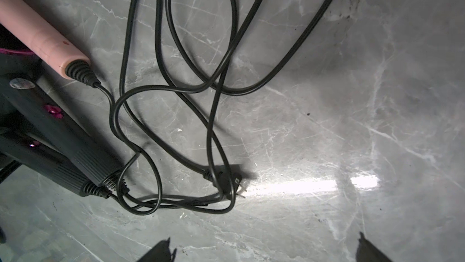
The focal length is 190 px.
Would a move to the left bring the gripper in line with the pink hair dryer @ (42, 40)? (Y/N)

Y

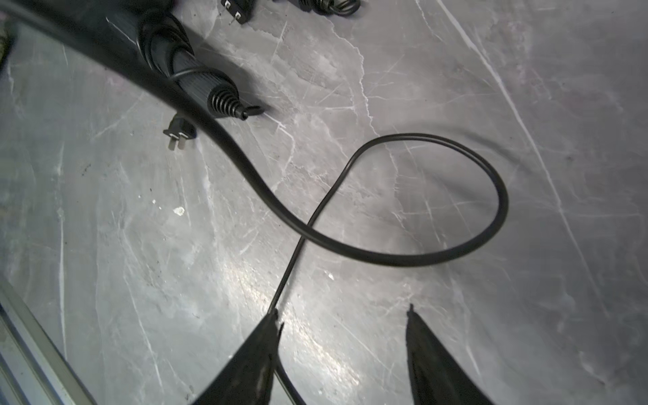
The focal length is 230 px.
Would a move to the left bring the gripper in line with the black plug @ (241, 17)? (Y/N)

Y

